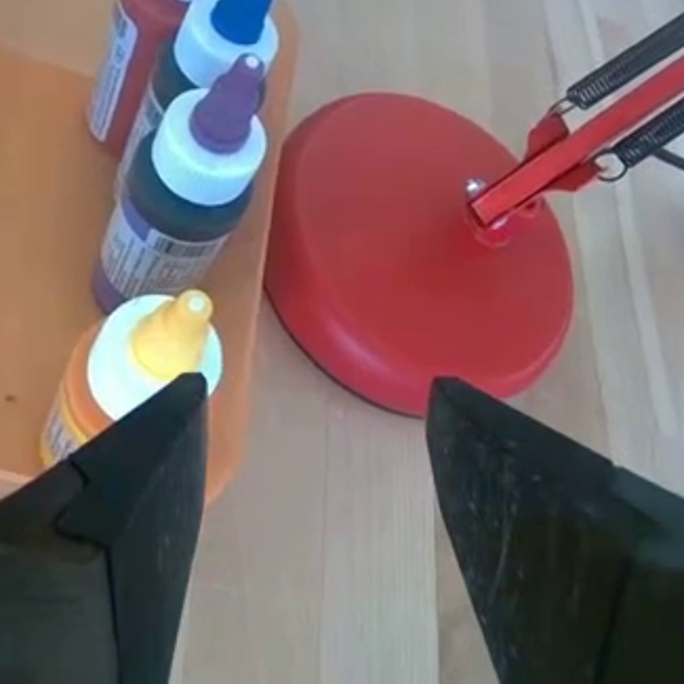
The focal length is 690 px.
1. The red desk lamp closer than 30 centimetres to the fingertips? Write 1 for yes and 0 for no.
1
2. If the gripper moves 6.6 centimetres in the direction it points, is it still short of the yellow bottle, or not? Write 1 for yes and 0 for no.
0
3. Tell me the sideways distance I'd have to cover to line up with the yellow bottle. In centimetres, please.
left: 3.5 centimetres
